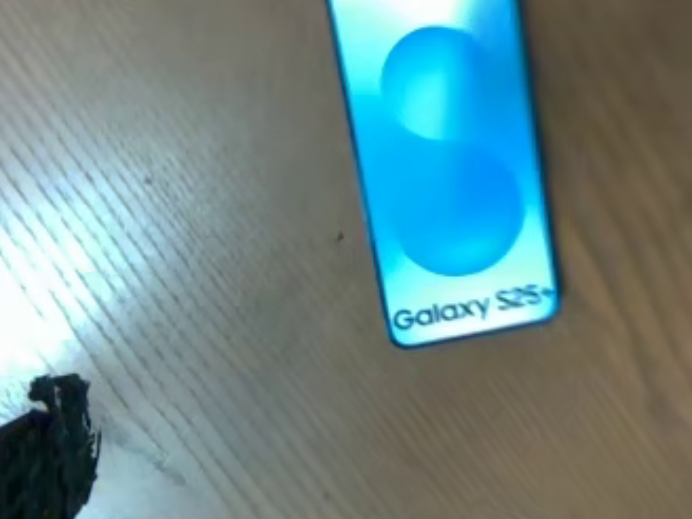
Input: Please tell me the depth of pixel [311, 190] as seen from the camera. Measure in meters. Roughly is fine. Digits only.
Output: 0.29
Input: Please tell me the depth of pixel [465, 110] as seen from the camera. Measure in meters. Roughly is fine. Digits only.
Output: 0.28
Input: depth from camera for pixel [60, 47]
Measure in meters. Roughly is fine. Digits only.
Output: 0.27
